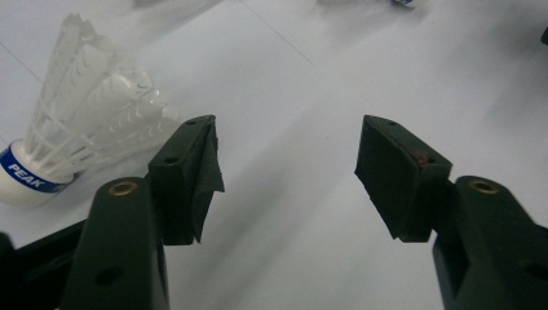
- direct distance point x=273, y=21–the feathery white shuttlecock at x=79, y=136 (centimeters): 13.4
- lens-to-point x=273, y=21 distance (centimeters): 18.4
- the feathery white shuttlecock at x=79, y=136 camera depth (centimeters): 10.7
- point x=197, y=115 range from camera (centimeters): 15.7
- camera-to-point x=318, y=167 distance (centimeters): 16.1
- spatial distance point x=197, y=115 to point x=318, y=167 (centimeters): 7.4
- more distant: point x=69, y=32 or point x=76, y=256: point x=69, y=32
